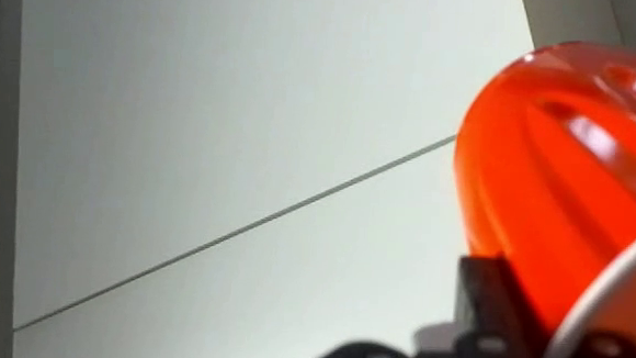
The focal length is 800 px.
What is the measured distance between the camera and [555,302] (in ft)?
0.46

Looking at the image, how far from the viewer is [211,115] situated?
963mm

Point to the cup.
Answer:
[577,179]

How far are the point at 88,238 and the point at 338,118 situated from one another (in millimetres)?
414

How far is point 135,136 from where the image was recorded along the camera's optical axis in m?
1.05

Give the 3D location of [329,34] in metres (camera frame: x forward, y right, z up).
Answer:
(0.872, 0.013, 0.153)

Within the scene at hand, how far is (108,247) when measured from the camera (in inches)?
40.14

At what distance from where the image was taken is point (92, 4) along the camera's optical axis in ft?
3.92

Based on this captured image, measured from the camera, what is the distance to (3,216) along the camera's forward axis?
1421 mm

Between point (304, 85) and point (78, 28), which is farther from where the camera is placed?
point (78, 28)

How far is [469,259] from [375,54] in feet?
2.21

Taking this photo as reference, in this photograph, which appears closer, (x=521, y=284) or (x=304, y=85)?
(x=521, y=284)

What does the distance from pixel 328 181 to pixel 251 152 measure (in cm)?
12.2

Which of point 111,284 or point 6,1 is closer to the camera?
point 111,284

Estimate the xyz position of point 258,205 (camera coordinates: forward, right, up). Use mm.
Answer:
(872, -64, -30)

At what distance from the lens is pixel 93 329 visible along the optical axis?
994 mm

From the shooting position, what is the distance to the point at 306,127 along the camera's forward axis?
85.6 centimetres

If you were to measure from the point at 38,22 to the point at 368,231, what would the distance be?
2.512 feet
